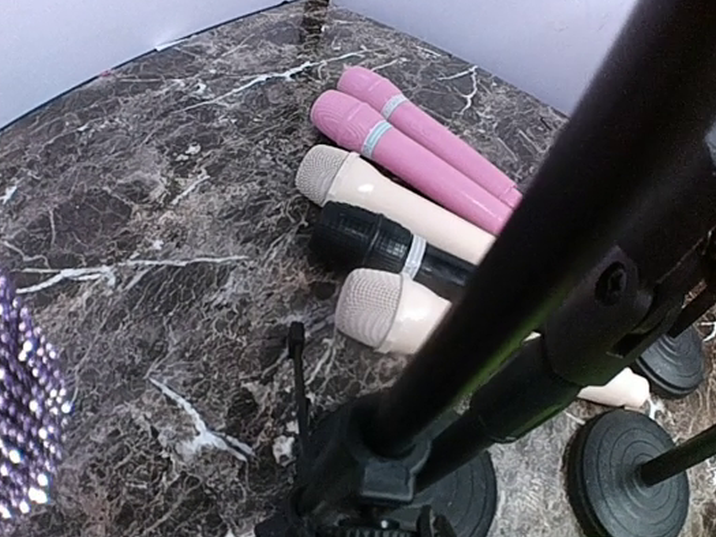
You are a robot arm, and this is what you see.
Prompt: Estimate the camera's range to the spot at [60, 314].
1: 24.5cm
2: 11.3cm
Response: 1

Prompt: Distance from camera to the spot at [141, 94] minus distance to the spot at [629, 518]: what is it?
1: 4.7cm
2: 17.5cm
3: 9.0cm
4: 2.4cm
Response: 2

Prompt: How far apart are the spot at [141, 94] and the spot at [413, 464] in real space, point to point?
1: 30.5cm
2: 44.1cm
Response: 2

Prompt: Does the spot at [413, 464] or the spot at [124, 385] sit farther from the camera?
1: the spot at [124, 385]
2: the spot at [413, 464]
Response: 1

